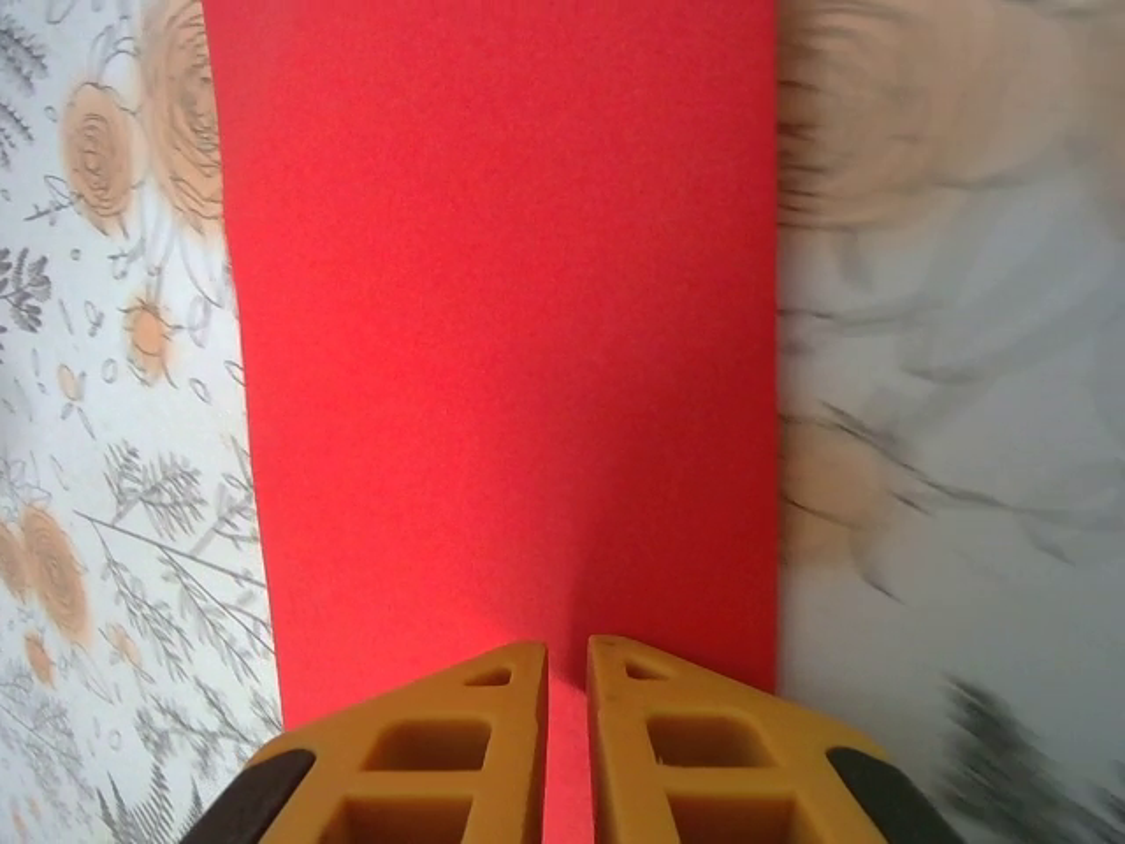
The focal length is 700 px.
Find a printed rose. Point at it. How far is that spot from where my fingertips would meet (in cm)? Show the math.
Where the fingertips would meet: pixel (568, 673), depth: about 9.4 cm
Printed rose: pixel (95, 123), depth: about 14.1 cm
Ahead = object depth - fingertip depth = 14.1 - 9.4 = 4.7 cm
Right of the fingertips: about -9.7 cm
Down from the fingertips: about -9.5 cm
Total distance = sqrt(ahead^2 + right^2 + down^2) = sqrt(4.7^2 + (-9.7)^2 + (-9.5)^2) = 14.4 cm
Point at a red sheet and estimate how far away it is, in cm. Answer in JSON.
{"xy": [501, 206], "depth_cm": 8.7}
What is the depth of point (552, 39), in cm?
7.8
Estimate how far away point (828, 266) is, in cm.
6.8
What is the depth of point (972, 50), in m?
0.058
